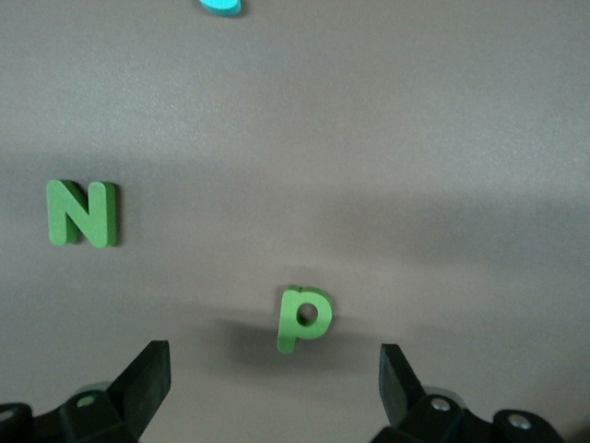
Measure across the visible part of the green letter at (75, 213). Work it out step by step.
Real size ≈ 3.1 cm
Edge pixels: (48, 213), (114, 213)
Size in pixels = 114 - 48 = 66 px
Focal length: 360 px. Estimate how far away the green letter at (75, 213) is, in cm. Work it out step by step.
Distance = focal length × real size / size in pixels = 360 × 3.1 / 66 = 16.9 cm
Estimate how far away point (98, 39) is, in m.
0.161
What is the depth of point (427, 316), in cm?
17.3
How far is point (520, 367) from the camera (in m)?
0.175
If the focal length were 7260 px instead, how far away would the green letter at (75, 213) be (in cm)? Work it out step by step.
Distance = focal length × real size / size in pixels = 7260 × 3.1 / 66 = 341.0 cm
